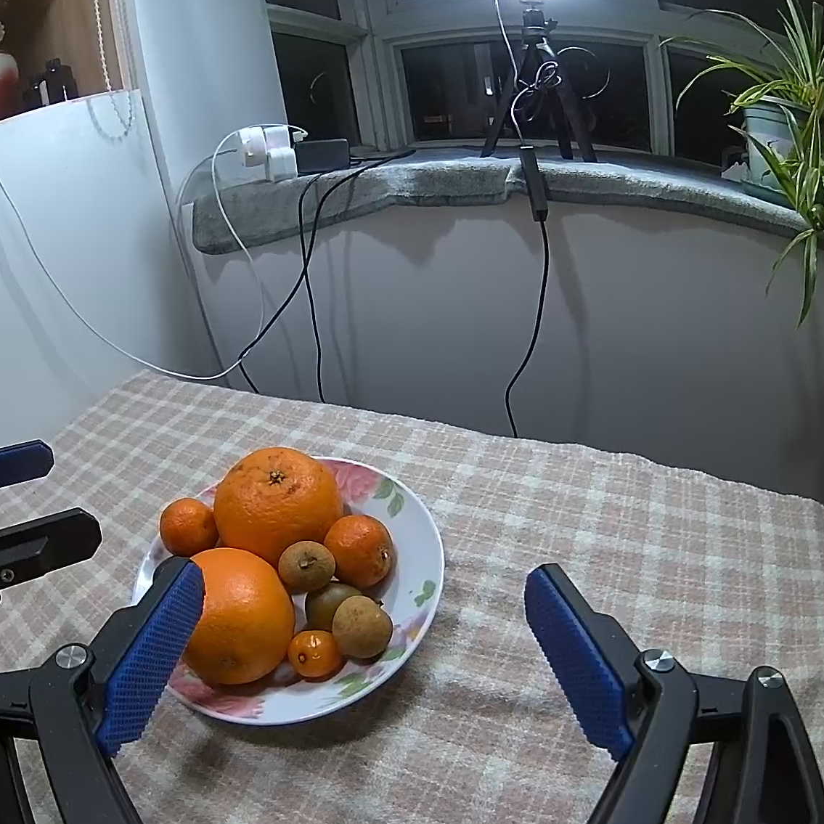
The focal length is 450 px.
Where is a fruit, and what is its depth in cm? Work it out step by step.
Location: (307, 567)
Edge pixels: (280, 579), (332, 553)
Size in pixels = √((332 − 280)² + (579 − 553)²) = 58 px
Real size ≈ 2.8 cm
Depth = focal length × real size ÷ size in pixels = 450 × 2.8 ÷ 58 = 21.7 cm
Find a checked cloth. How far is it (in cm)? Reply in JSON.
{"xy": [613, 539], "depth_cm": 24.6}
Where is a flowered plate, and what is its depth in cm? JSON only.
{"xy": [417, 524], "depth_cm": 24.8}
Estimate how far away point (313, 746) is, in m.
0.18
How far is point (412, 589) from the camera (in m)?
0.22
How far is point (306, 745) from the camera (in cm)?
17.9
